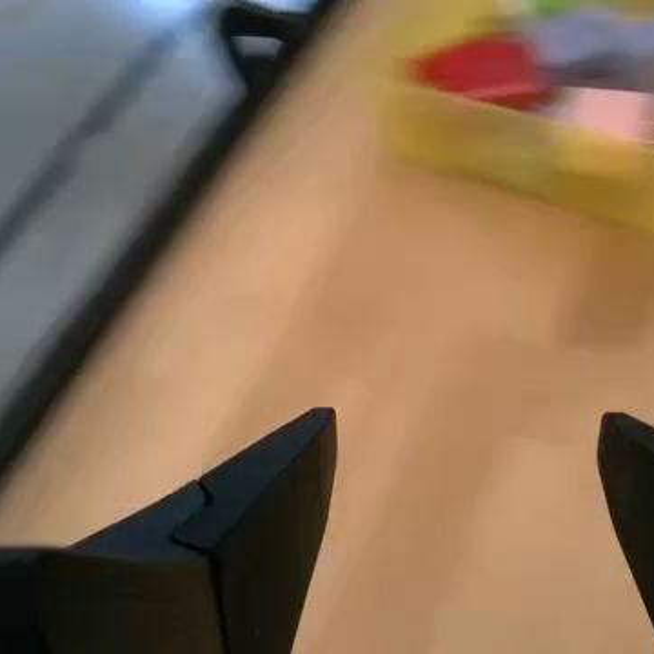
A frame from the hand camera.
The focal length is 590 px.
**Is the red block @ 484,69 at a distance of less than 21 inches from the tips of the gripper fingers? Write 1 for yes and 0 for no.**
1

